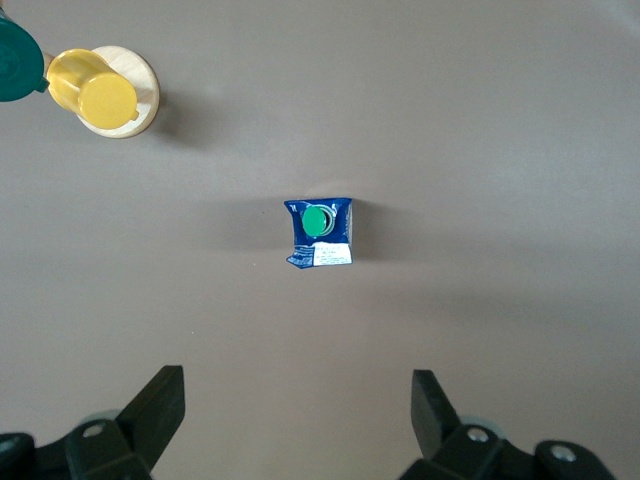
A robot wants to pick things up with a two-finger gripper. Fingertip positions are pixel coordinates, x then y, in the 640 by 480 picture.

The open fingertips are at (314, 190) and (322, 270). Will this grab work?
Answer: Yes

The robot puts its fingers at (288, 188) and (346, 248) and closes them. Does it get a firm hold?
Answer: No

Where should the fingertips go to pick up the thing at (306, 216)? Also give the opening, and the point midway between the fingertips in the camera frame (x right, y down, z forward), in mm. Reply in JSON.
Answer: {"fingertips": [[286, 233], [358, 228]], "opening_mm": 78, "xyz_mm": [-1, -14, 417]}

